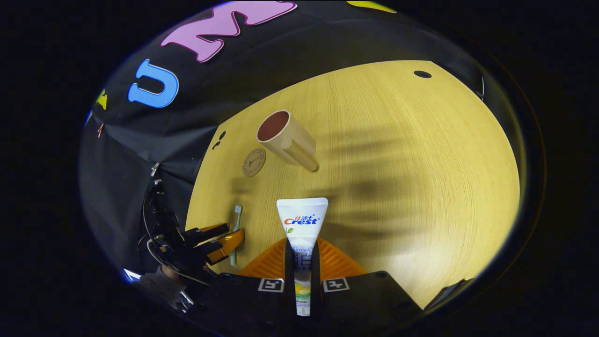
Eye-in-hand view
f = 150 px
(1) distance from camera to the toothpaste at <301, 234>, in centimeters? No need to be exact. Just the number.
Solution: 12
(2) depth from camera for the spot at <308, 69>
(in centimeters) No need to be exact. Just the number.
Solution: 41
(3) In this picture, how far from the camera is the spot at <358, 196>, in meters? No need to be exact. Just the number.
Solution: 0.21
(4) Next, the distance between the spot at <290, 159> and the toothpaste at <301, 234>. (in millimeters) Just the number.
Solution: 183
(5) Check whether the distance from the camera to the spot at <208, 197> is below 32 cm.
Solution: No
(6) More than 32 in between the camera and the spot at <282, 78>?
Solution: No
